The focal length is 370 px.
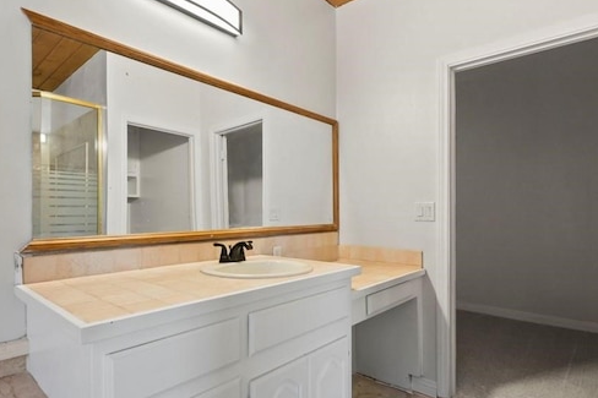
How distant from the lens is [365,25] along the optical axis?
2.47 m

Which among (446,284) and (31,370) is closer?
(31,370)

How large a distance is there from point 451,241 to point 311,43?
148cm

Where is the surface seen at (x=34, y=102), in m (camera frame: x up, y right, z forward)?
(0.32, -0.88, 1.17)

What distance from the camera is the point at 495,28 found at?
2031 mm

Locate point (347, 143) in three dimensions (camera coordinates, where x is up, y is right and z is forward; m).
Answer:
(0.37, 0.32, 2.53)

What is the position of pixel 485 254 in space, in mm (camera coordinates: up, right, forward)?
(-563, 1874, 3898)

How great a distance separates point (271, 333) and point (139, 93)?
108 cm

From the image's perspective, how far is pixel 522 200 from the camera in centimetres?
368

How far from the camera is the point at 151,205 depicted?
151cm

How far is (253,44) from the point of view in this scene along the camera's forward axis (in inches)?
78.8

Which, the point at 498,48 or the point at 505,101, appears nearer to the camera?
the point at 498,48

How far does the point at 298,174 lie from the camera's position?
7.47 feet

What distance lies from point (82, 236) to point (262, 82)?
4.11 feet

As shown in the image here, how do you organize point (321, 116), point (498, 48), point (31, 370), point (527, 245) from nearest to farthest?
1. point (31, 370)
2. point (498, 48)
3. point (321, 116)
4. point (527, 245)

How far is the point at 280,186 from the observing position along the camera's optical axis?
2.15 meters

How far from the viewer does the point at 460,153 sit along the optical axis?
4.05 metres

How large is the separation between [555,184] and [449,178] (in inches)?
79.2

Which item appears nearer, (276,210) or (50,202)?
(50,202)

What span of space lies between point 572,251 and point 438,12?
252cm

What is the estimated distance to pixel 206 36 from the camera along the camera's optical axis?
1.75 m

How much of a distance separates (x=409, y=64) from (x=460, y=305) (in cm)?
281

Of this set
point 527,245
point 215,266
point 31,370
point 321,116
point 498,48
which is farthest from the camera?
point 527,245
